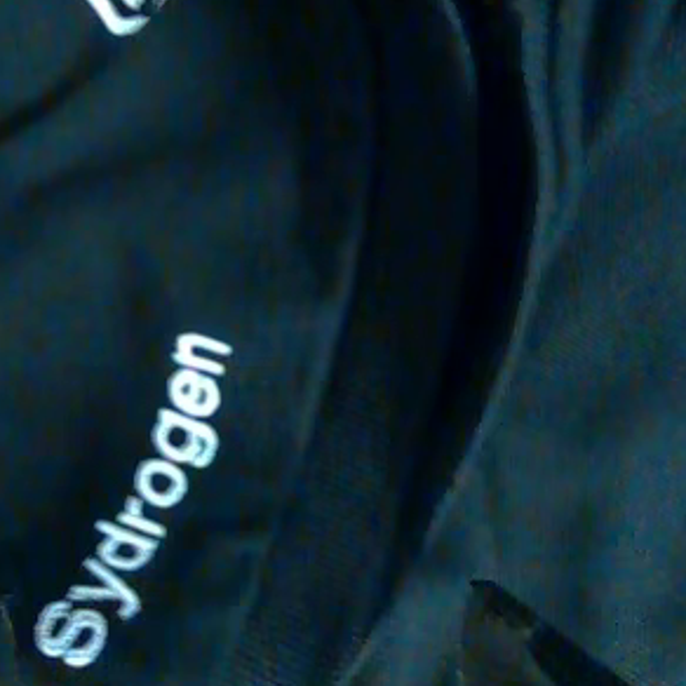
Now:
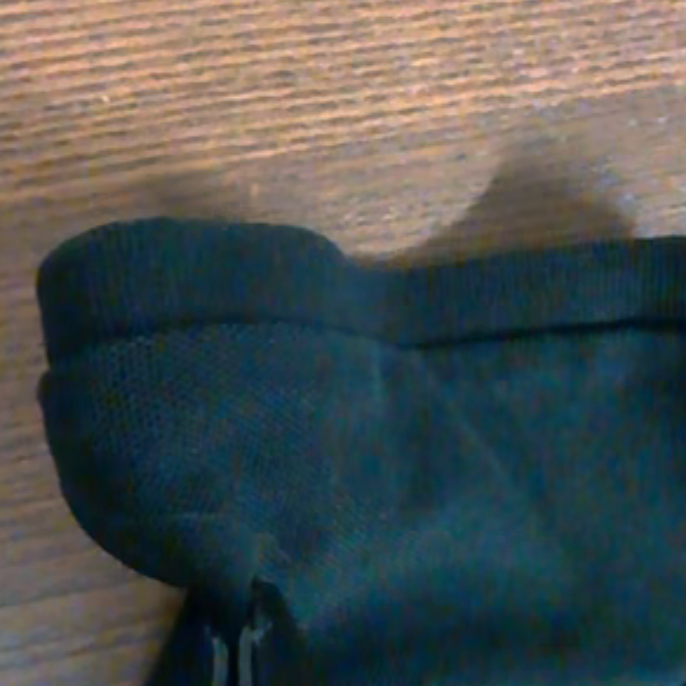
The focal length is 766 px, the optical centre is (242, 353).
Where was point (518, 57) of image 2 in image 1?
out of view
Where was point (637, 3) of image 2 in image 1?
out of view
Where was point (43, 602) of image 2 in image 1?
out of view
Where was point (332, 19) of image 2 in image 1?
out of view
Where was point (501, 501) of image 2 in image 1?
out of view
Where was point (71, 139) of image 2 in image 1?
out of view
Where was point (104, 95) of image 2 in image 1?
out of view
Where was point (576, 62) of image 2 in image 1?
out of view
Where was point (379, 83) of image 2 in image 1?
out of view
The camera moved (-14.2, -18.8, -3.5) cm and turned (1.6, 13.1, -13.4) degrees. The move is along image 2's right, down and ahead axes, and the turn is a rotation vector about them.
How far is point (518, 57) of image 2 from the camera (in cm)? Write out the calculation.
Same point in image 1: out of view, so can't triangulate
Depth ≈ 14.5 cm
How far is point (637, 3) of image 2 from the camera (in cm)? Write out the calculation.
Same point in image 1: out of view, so can't triangulate
Depth ≈ 14.8 cm
